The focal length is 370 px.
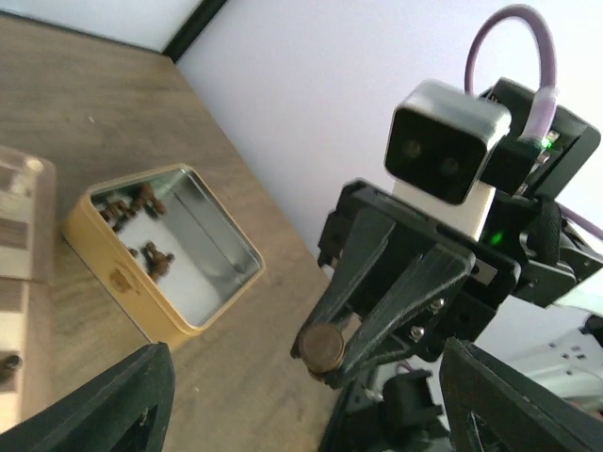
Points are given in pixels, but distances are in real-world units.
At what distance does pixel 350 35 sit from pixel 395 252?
2.079 feet

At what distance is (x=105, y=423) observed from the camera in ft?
0.21

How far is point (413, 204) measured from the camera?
0.683 feet

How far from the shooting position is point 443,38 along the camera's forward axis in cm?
64.7

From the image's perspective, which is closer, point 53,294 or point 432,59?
point 53,294

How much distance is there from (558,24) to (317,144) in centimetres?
45.0

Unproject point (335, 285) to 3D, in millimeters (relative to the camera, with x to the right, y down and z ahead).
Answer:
(13, 25, 161)

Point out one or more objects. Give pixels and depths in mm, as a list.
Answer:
- tin (113, 273): 365 mm

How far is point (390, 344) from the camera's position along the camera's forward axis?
18.5 centimetres

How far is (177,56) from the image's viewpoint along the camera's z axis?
81.3 centimetres

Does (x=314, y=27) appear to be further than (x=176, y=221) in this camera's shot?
Yes

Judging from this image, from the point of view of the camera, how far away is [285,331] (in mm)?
562

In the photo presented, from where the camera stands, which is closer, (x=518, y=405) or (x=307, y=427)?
(x=518, y=405)

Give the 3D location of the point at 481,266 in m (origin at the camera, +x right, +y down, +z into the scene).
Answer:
(0.089, 0.018, 0.184)

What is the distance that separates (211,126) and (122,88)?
18.9 centimetres

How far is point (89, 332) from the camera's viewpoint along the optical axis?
0.34 metres

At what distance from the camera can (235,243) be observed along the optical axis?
1.731ft

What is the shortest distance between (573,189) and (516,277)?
0.60m
